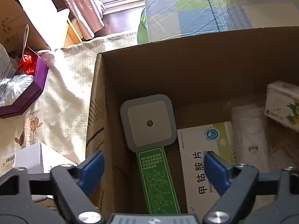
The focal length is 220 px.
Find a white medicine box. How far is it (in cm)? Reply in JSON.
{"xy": [191, 163], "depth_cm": 24.4}
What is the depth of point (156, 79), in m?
0.257
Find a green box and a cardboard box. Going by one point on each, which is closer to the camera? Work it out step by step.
Green box: pixel (159, 185), depth ≈ 20.7 cm
Cardboard box: pixel (188, 67), depth ≈ 24.7 cm
Depths: 20.7 < 24.7
Answer: green box
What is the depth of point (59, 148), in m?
0.622
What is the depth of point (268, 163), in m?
0.217
